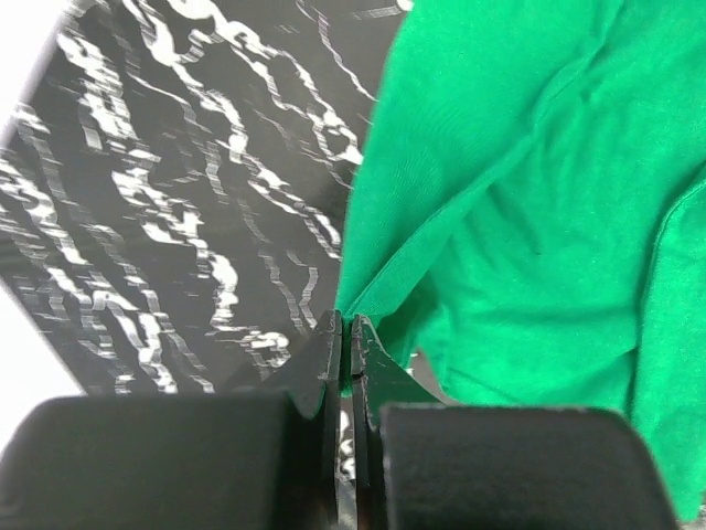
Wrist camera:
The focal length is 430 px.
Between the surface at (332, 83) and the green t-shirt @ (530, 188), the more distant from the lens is the surface at (332, 83).
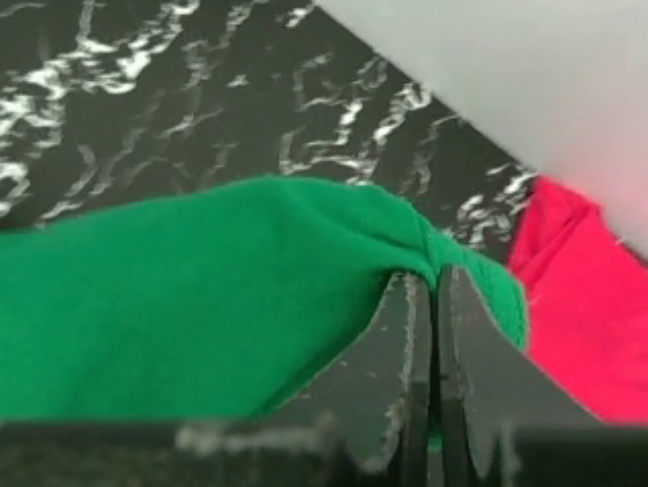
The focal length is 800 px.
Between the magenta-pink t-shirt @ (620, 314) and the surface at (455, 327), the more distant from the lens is the magenta-pink t-shirt @ (620, 314).
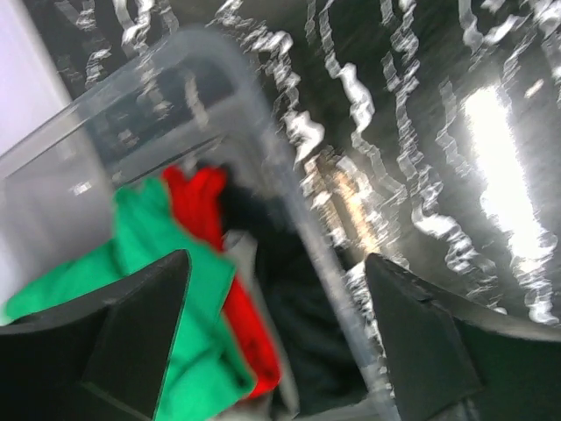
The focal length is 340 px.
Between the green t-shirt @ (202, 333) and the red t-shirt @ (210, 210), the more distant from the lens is the red t-shirt.
